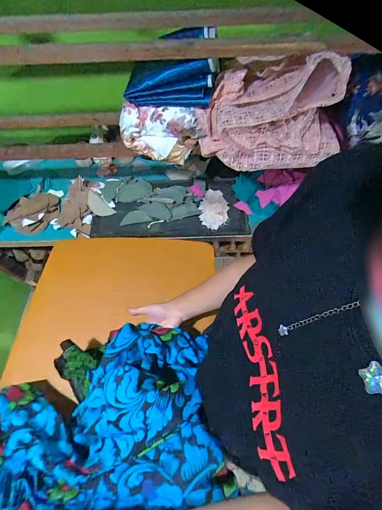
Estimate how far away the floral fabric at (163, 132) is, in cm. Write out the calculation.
Opposite edges: (118, 124), (206, 133)
True size ≈ 22.4 cm
Apparent size = sqrt((206 - 118)^2 + (133 - 124)^2) = 88 px
Focal length ≈ 260 px
Depth = focal length * true size / apparent size = 260 * 22.4 / 88 = 66.2 cm
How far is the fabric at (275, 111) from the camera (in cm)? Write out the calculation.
Opposite edges: (199, 144), (339, 144)
True size ≈ 32.3 cm
Apparent size = 339 - 199 = 140 px
Depth = focal length * true size / apparent size = 260 * 32.3 / 140 = 60.0 cm
